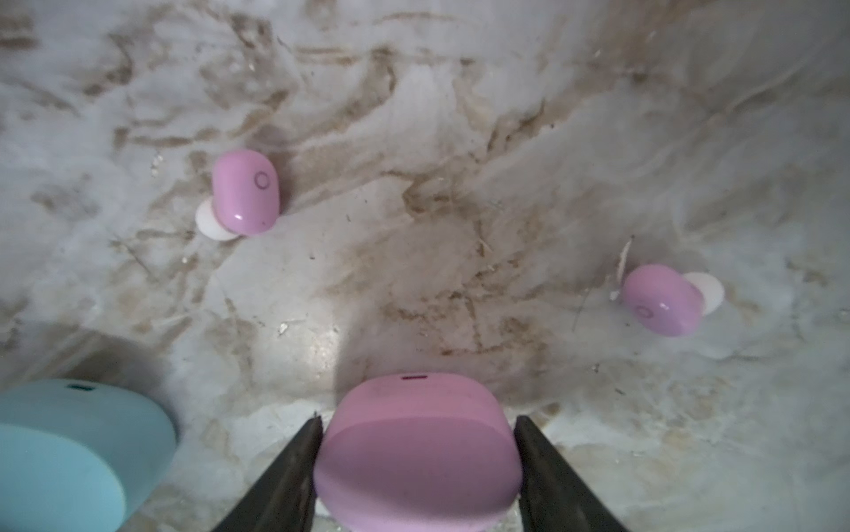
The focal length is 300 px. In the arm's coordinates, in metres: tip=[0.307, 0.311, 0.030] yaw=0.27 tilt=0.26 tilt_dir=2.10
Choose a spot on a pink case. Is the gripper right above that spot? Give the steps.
Pink case: pixel (416, 453)
Going straight down, the gripper lands at: (414, 433)
Error right in the image ≈ 0.002 m
Error up in the image ≈ 0.004 m
Image right, in the arm's axes = (cos(yaw), sin(yaw)) = (cos(0.27), sin(0.27)) = (0.964, 0.267)
Image up, in the arm's axes = (-sin(yaw), cos(yaw)) = (-0.267, 0.964)
Move = error right · image right + error up · image up = 0.002 · (0.964, 0.267) + 0.004 · (-0.267, 0.964) = (0.001, 0.004) m
Target = tip + move = (0.307, 0.311) + (0.001, 0.004) = (0.308, 0.315) m
Distance to move = √(0.001² + 0.004²) = 0.004 m
Lined up (within 0.02 m)? 0.004 < 0.02, so yes
